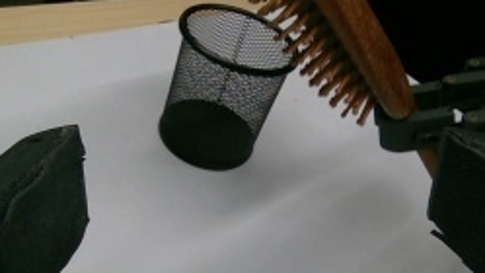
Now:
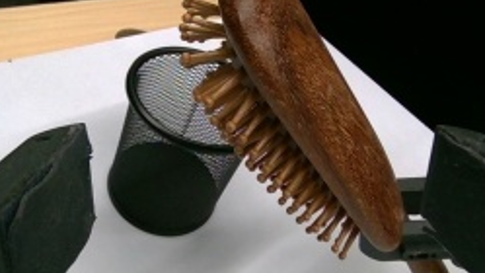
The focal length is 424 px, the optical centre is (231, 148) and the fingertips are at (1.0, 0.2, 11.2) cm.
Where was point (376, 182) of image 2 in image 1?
[383, 46]
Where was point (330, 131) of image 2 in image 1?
out of view
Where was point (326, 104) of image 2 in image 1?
out of view
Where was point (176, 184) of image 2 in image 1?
[218, 130]
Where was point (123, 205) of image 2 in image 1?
[173, 145]
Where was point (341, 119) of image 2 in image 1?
out of view
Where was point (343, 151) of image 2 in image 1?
[354, 11]
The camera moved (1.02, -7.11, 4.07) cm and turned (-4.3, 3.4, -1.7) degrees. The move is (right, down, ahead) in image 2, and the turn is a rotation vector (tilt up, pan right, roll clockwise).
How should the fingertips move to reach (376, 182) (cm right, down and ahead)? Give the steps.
In image 1: (383, 46)
Lens distortion: small
Without the rotation = (383, 46) rotated by (4.3, -3.4, 1.7) degrees = (361, 18)
Shift in y = 18 - 182 = -164 px
Pixels from centre = 18 - 148 = -130 px
Depth = (focal length * move down - pixels from centre * move ahead) / shift = (424 * (-7.11) - (-130) * 4.07) / (-164) = (-3014.64 - (-529.1)) / (-164) = -2485.54 / (-164) = 15.2 cm
Right of the camera = (x - centre x) * depth / focal length = (376 - 231) * 15.2 / 424 = 5.2 cm
Down from the camera = (y - centre y) * depth / focal length = (182 - 148) * 15.2 / 424 = 1.2 cm
From the fingertips = (right, down, depth) - fingertips = (5.2, 1.2, 15.2) - (1.0, 0.2, 11.2) = (4.2, 1.0, 4.0) cm
Between the fingers? no
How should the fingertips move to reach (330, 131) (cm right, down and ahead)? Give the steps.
In image 1: out of view, so can't triangulate
Depth: about 13.6 cm
Right of the camera = (x - centre x) * depth / focal length = (330 - 231) * 13.6 / 424 = 3.2 cm
Down from the camera = (y - centre y) * depth / focal length = (131 - 148) * 13.6 / 424 = -0.5 cm
From the fingertips = (right, down, depth) - fingertips = (3.2, -0.5, 13.6) - (1.0, 0.2, 11.2) = (2.2, -0.7, 2.4) cm
Between the fingers? no
